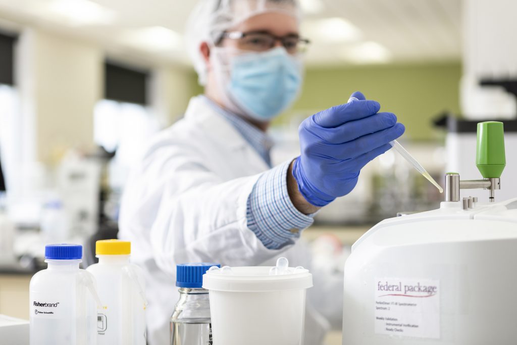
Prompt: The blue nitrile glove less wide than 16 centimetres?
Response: yes

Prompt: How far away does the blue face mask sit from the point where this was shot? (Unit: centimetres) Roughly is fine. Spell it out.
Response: one hundred seventy-six centimetres

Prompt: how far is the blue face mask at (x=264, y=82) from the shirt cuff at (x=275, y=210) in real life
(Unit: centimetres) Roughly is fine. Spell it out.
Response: sixty-five centimetres

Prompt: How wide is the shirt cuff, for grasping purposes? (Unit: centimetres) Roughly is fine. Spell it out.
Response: ten centimetres

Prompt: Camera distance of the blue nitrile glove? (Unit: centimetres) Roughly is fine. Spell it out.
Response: one hundred seven centimetres

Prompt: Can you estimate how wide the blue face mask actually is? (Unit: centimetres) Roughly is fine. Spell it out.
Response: fifteen centimetres

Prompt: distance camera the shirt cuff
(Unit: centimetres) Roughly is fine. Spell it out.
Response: one hundred fifteen centimetres

